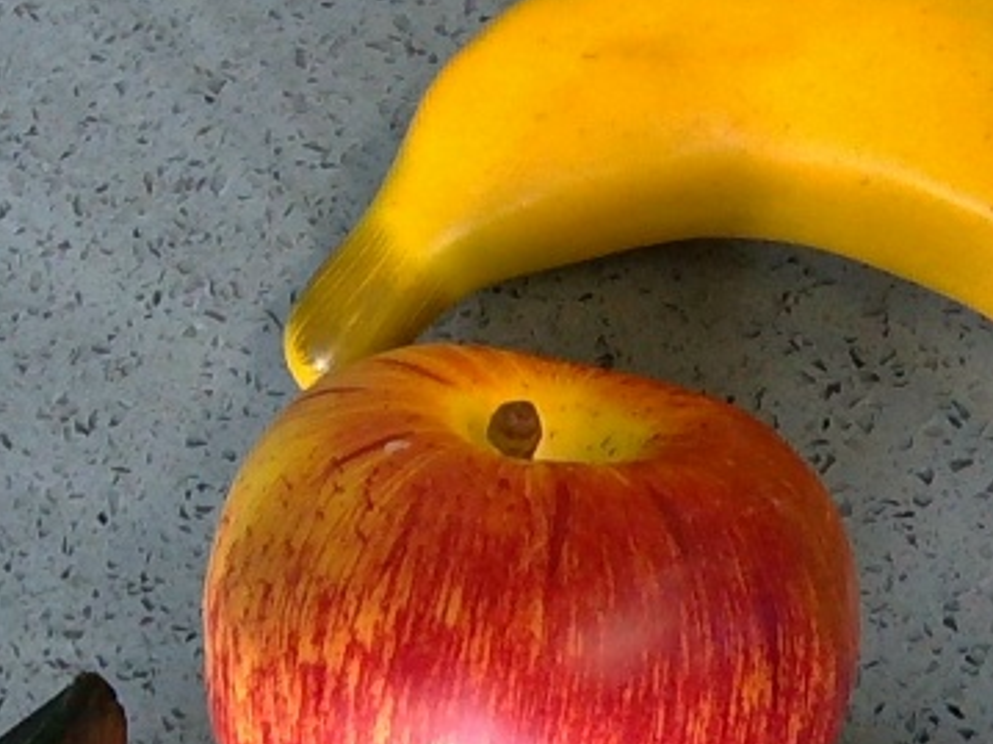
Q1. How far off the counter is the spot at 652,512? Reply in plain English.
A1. Relative to the counter, the height of the spot at 652,512 is 7.0 cm.

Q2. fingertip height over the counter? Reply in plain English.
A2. The tool tip's height over the counter is 7.2 cm.

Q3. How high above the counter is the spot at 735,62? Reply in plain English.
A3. The spot at 735,62 is 3.7 cm above the counter.

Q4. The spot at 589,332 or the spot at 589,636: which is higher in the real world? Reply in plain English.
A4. The one that's higher is the spot at 589,636.

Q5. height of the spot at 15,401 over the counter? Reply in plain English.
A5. Relative to the counter, the height of the spot at 15,401 is 0.0 cm.

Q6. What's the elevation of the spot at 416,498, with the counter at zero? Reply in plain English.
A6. Measured up from the counter, the spot at 416,498 is at 7.3 cm.

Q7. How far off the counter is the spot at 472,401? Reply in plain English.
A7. Measured up from the counter, the spot at 472,401 is at 5.4 cm.

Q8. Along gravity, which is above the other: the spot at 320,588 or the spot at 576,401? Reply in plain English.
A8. Of the spot at 320,588 and the spot at 576,401, the spot at 320,588 is higher.

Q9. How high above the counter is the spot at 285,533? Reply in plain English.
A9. Measured up from the counter, the spot at 285,533 is at 7.1 cm.

